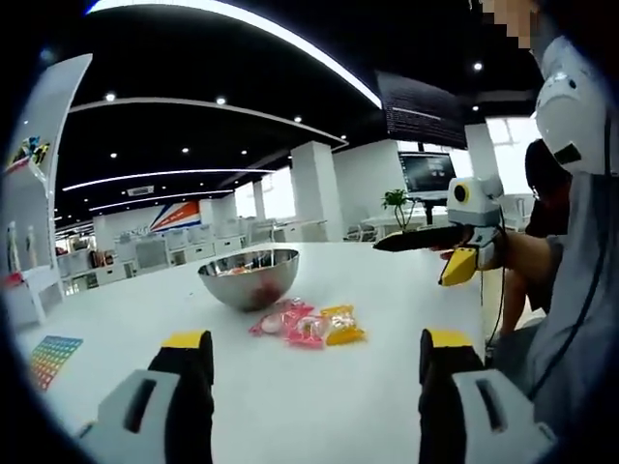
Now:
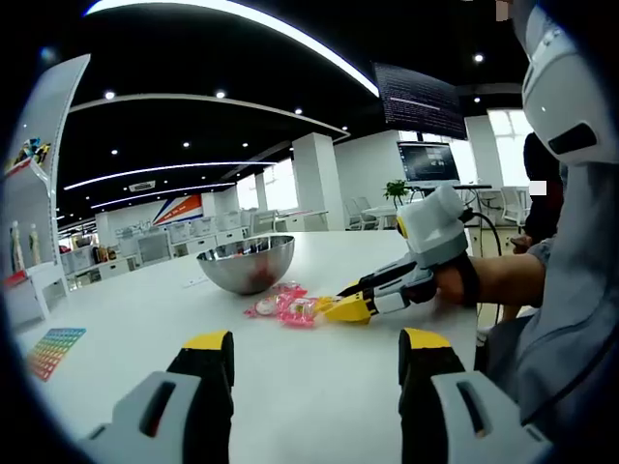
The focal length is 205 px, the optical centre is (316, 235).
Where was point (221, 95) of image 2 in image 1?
[222, 101]
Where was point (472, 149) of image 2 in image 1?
[471, 158]
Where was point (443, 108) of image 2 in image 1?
[444, 118]
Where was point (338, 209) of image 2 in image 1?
[337, 218]
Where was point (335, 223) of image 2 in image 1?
[333, 233]
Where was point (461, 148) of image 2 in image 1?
[461, 157]
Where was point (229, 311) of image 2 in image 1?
[232, 327]
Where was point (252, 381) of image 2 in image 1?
[263, 404]
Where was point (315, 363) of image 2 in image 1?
[327, 385]
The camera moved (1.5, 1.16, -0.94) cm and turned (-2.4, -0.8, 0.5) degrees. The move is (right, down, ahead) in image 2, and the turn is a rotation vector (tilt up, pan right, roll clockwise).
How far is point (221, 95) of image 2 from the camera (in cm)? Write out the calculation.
Match in image 1: (222, 101)
Lens distortion: too large to triangulate
Estimated depth ≈ 209.2 cm
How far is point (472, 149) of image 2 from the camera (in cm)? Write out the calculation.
Match in image 1: (471, 158)
Lens distortion: too large to triangulate
Estimated depth ≈ 322.4 cm
